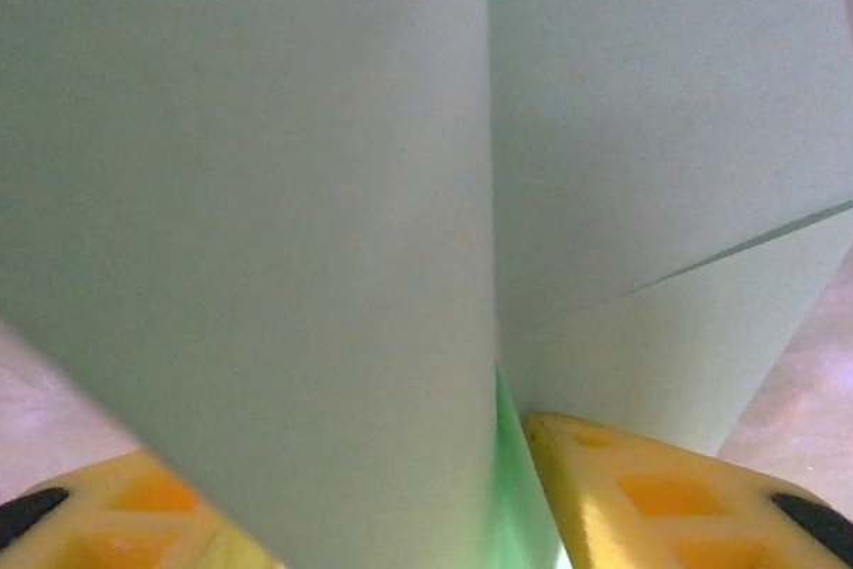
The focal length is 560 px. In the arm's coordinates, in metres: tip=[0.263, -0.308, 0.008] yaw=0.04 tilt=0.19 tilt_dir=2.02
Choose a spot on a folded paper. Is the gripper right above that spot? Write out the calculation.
Folded paper: pixel (240, 172)
Going straight down, the gripper lands at: (414, 403)
Offset right in the picture ≈ -0.025 m
Offset up in the picture ≈ 0.041 m
Picture right, in the arm's axes = (cos(yaw), sin(yaw)) = (cos(0.04), sin(0.04)) = (0.999, 0.040)
Picture up, in the arm's axes = (-sin(yaw), cos(yaw)) = (-0.040, 0.999)
Move = offset right × picture right + offset up × picture up = -0.025 × (0.999, 0.040) + 0.041 × (-0.040, 0.999) = (-0.027, 0.040) m
New position = tip + move = (0.263, -0.308) + (-0.027, 0.040) = (0.236, -0.268) m
Length of the move = √((-0.027)² + 0.040²) = 0.048 m
Lined up (within 0.02 m)? 0.048 ≥ 0.02, so no
